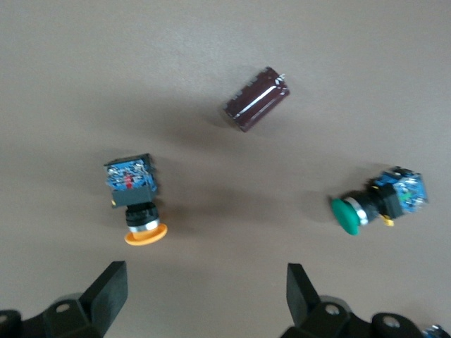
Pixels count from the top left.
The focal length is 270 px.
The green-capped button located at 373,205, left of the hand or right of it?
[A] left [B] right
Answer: [B]
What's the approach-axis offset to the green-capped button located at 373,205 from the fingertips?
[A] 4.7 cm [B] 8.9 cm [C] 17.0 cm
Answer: [B]
